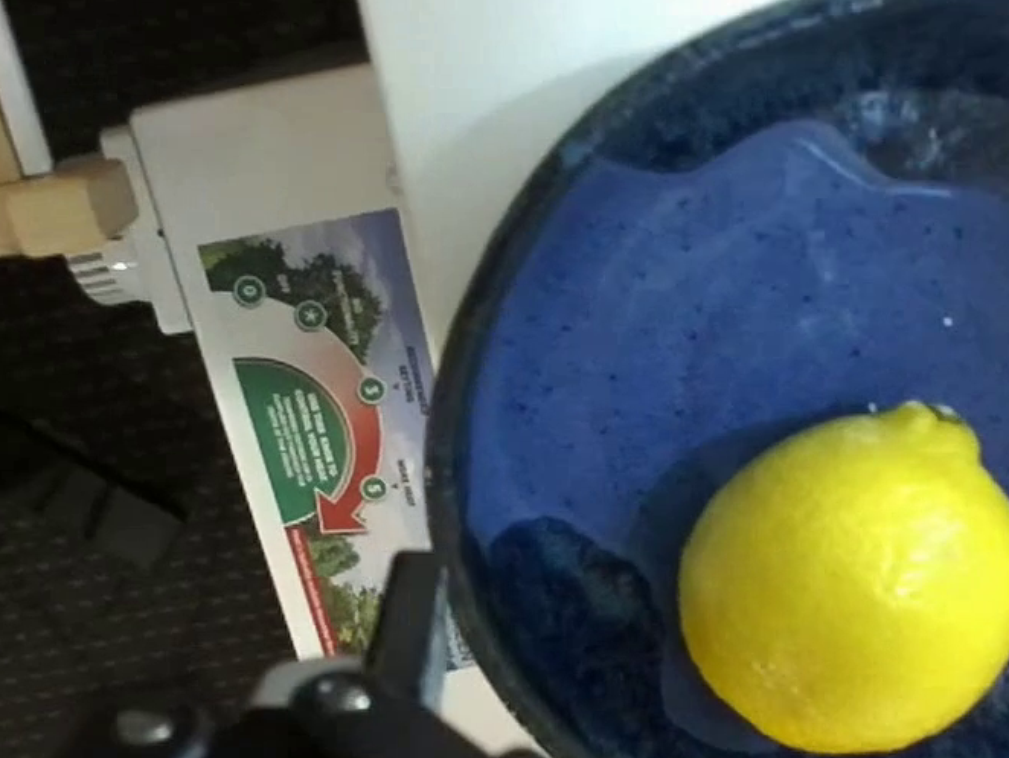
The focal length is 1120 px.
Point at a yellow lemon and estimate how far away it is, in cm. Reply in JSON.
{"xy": [860, 583], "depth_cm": 22.8}
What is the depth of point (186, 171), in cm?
40.4
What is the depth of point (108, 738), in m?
0.103
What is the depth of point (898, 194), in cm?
23.8
